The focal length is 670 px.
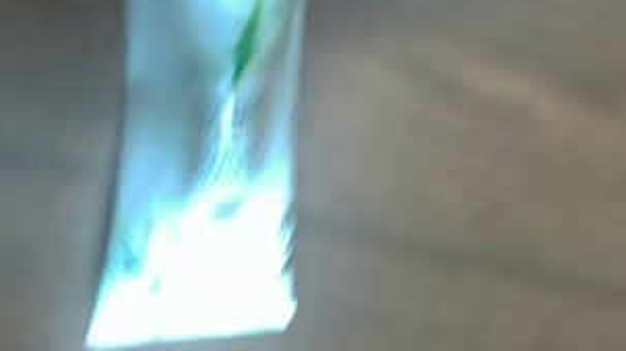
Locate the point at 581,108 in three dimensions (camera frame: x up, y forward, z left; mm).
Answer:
(23, 232, -91)

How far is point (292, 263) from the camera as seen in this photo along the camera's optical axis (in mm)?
257

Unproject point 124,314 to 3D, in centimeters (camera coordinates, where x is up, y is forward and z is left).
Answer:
(-4.8, 22.6, 6.5)

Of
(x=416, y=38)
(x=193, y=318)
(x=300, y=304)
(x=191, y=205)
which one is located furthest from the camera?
(x=300, y=304)

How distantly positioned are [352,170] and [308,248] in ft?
0.123

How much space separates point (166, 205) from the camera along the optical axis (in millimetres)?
192

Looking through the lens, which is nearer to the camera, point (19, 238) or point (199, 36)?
point (199, 36)

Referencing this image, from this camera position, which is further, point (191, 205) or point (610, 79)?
point (610, 79)

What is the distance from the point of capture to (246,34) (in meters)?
0.155

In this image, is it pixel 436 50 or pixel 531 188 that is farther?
pixel 531 188

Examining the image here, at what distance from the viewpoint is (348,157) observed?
234 mm

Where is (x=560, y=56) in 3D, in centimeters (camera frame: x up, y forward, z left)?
(3.8, 22.0, -8.0)

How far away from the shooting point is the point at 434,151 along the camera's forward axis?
23.6 cm

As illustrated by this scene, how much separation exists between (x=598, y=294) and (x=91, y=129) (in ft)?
0.704

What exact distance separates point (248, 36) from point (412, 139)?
0.093 m

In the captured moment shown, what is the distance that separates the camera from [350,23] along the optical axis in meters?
0.206

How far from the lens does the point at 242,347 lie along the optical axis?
0.924ft

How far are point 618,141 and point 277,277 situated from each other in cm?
13.0

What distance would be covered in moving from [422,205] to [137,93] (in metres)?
0.110

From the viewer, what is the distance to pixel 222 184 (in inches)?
7.18

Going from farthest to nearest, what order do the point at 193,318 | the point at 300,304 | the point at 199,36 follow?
the point at 300,304, the point at 193,318, the point at 199,36

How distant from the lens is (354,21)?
20.7cm

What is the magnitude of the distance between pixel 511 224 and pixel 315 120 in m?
0.090
